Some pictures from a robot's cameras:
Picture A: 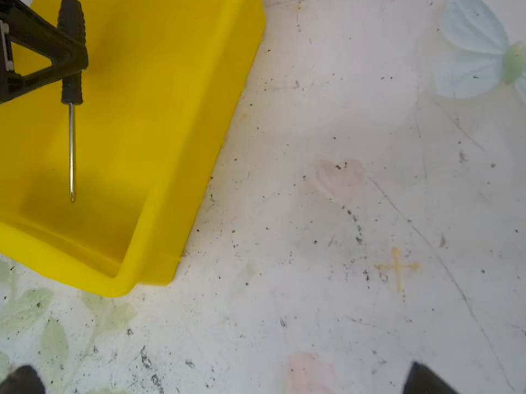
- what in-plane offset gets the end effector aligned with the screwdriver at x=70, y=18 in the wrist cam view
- Jog 4.3 inches left and 2.4 inches up.
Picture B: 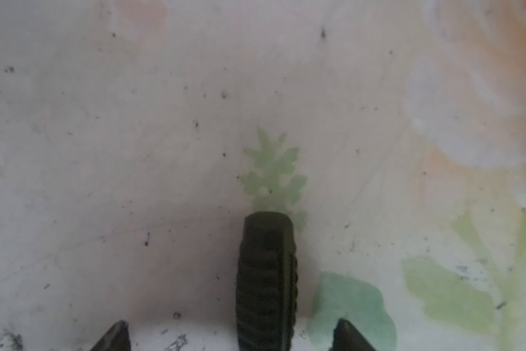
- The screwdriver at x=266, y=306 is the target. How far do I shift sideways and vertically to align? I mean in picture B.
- 0.4 inches right and 0.7 inches up.
